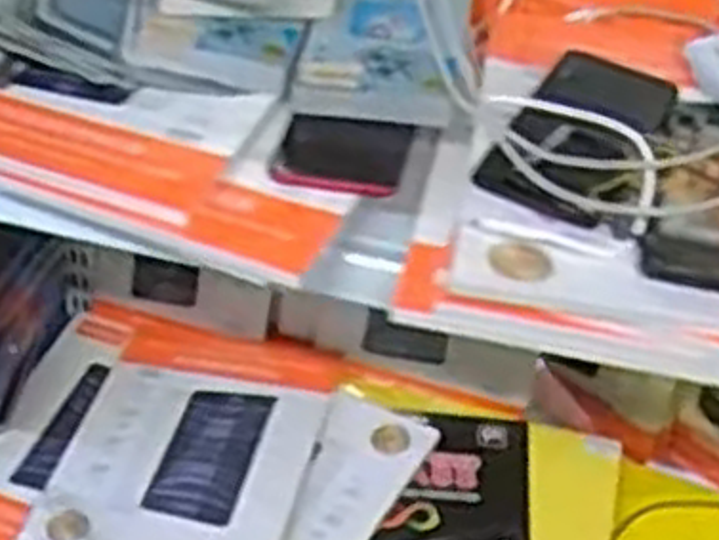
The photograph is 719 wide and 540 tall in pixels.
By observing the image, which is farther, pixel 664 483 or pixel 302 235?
pixel 664 483

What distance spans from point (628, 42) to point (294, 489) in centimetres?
44.5

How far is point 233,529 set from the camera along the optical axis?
40.16 inches

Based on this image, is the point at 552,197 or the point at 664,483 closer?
the point at 552,197

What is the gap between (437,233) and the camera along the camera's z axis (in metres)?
0.71

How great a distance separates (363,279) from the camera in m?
0.72

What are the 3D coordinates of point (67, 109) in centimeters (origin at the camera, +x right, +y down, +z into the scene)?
(-16.9, -9.3, 76.9)

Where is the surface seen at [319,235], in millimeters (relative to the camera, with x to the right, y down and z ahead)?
(-21, -18, 701)

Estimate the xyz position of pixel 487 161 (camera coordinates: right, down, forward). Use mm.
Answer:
(69, -59, 725)

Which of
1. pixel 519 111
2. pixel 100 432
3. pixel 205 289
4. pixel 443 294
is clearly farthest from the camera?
pixel 205 289

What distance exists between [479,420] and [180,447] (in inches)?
9.84

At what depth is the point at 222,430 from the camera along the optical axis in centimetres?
110.0

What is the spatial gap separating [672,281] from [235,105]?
263mm

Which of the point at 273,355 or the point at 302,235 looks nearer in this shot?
the point at 302,235

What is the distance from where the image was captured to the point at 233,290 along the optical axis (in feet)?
3.95

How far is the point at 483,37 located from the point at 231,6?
0.17m

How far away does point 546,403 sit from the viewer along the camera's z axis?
3.784ft

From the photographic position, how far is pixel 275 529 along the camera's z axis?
102.8 centimetres

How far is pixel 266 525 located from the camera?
1.03 m

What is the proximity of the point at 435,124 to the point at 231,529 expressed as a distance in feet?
1.32

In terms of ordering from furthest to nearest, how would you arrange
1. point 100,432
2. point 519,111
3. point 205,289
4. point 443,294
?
point 205,289 → point 100,432 → point 519,111 → point 443,294

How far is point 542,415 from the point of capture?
45.28 inches

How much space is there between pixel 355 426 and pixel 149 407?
0.17m
